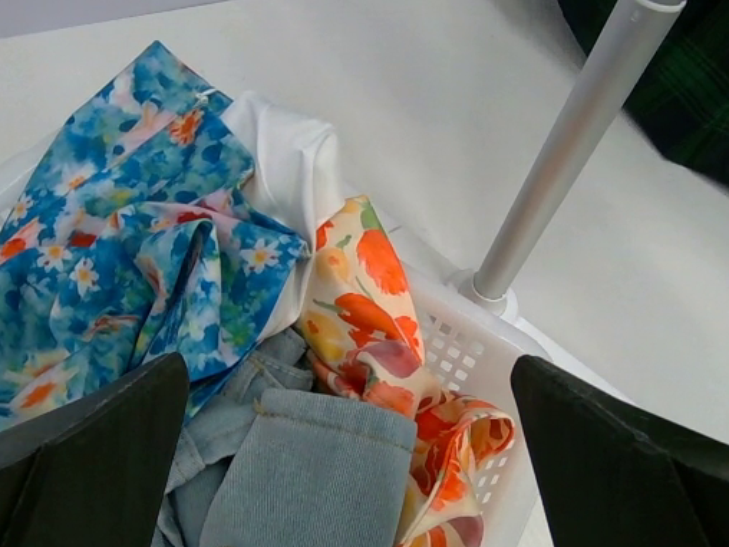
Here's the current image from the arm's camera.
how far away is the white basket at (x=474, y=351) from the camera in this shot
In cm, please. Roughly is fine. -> 31cm from the camera.
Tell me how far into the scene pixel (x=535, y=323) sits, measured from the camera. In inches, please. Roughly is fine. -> Around 17in.
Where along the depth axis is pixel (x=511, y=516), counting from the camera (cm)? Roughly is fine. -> Pixel (x=511, y=516) sits about 25cm away.
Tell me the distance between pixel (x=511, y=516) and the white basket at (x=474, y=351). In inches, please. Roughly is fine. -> It's about 4in.
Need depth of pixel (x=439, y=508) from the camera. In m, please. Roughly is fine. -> That's 0.23m.
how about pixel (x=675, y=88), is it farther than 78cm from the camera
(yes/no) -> no
